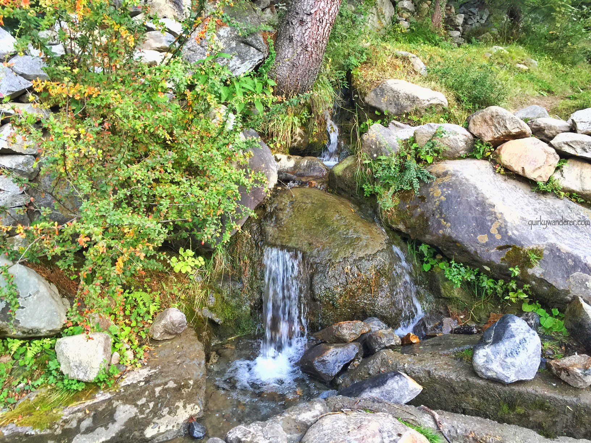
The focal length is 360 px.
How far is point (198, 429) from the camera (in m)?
3.19
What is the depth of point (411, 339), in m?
4.32
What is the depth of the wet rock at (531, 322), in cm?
418.0
